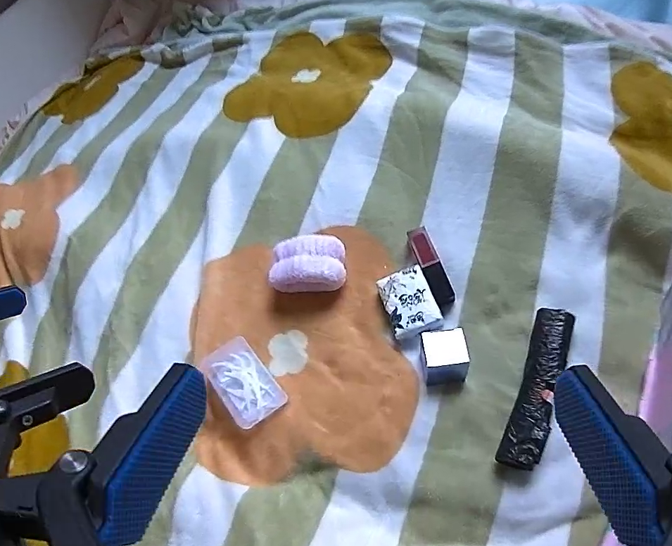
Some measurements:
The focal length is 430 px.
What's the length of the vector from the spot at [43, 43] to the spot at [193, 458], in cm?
97.7
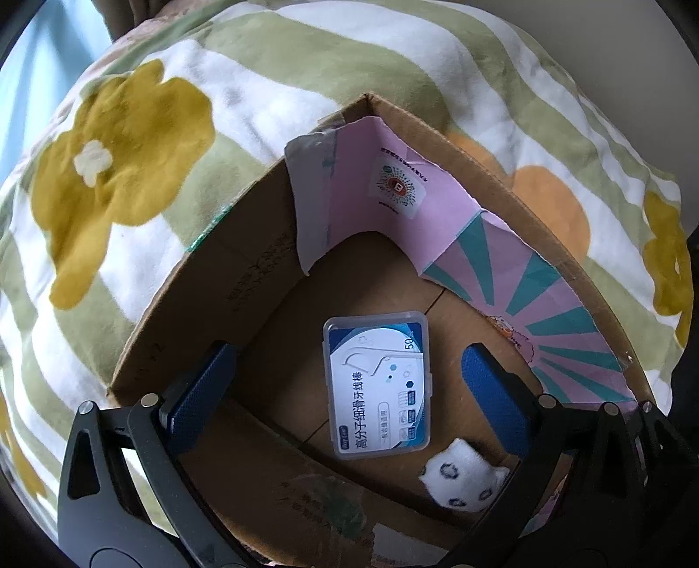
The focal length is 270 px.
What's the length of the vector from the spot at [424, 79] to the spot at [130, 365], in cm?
23.2
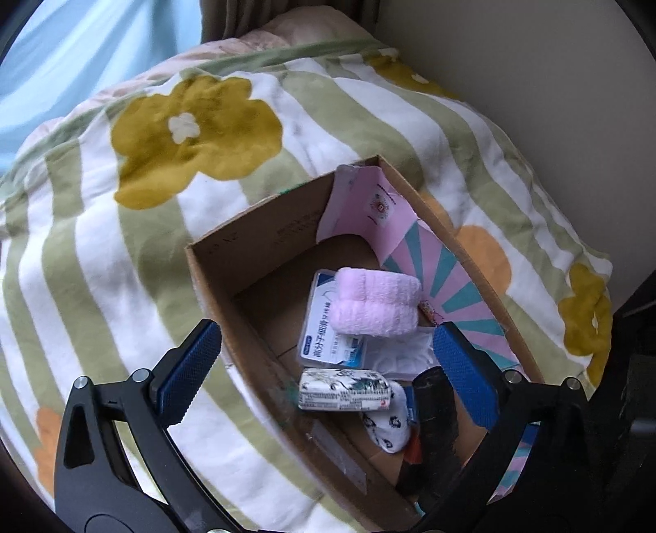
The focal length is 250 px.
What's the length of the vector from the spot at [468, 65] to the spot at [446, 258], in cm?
64.3
